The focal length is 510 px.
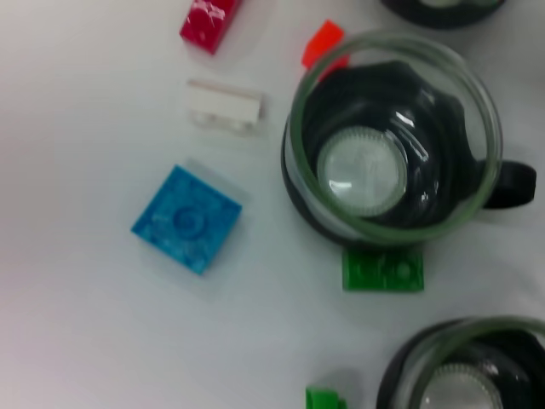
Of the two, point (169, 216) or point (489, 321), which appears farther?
point (169, 216)

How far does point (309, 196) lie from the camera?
17.3cm

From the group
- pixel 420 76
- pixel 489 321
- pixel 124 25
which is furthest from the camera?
pixel 124 25

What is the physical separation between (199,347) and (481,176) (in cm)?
12.3

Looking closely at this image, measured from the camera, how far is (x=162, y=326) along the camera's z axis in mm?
203

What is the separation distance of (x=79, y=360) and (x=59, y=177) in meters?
0.072

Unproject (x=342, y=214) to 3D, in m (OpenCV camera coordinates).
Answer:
(0.021, 0.003, 0.168)

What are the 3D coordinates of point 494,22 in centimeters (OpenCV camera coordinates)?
(10.1, -8.6, 24.2)

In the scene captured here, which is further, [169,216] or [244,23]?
[244,23]

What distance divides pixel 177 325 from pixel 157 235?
0.118 feet

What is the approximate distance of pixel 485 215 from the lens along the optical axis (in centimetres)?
22.3

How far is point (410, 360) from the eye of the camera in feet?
0.593

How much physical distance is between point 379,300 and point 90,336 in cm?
11.5

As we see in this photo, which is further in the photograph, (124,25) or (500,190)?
(124,25)

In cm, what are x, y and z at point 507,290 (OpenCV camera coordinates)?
(9.6, 3.5, 21.8)

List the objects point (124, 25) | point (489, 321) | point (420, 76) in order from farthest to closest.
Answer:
point (124, 25) → point (420, 76) → point (489, 321)

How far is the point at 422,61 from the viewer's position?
0.635 feet

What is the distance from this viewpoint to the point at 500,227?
0.223 m

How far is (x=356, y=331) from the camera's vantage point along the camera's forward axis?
0.687 feet

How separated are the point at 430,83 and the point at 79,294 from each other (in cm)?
15.8

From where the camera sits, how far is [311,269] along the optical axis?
0.212 m

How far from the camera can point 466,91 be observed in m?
0.190

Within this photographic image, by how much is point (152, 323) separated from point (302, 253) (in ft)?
0.216
